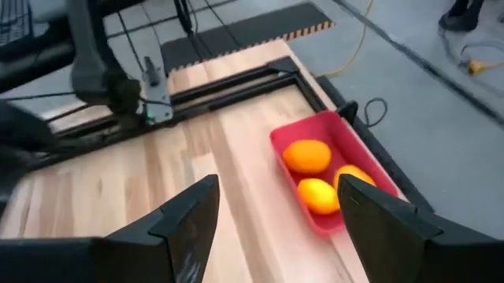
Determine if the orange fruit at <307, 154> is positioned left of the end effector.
no
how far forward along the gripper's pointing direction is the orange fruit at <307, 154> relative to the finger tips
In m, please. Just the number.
0.289
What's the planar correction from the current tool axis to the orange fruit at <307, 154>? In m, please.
right: 0.072 / down: 0.104
